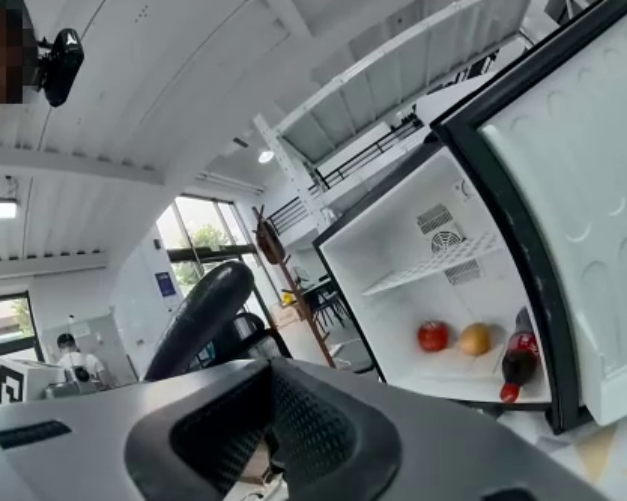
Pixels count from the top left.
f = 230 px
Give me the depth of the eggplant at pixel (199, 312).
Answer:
The eggplant at pixel (199, 312) lies at roughly 6.5 inches from the camera.
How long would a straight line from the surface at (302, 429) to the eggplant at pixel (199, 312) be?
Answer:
Straight-line distance, the surface at (302, 429) to the eggplant at pixel (199, 312): 4.9 inches.
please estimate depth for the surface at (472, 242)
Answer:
Measured from the camera, the surface at (472, 242) is 16.7 inches away.
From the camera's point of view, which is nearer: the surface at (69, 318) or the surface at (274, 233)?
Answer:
When the surface at (69, 318) and the surface at (274, 233) are compared by distance to the camera, the closer is the surface at (274, 233).
